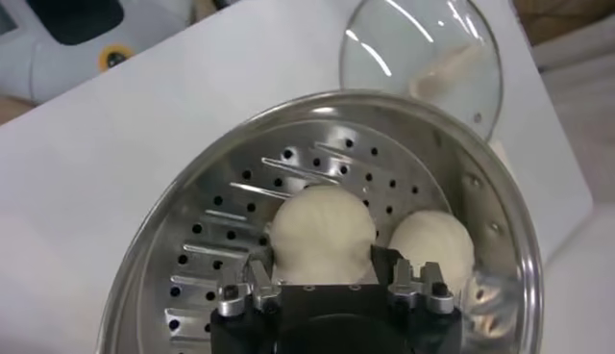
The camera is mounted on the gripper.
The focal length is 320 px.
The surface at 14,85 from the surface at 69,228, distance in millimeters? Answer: roughly 658 millimeters
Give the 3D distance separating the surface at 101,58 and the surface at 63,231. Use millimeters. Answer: roughly 653 millimeters
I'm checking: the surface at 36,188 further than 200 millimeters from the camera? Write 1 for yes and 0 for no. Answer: 1
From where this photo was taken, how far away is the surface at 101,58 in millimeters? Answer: roughly 795 millimeters
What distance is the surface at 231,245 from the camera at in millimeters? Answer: roughly 238 millimeters
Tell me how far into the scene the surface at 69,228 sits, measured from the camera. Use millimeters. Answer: roughly 329 millimeters
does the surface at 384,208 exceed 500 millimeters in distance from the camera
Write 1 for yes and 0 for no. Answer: 0
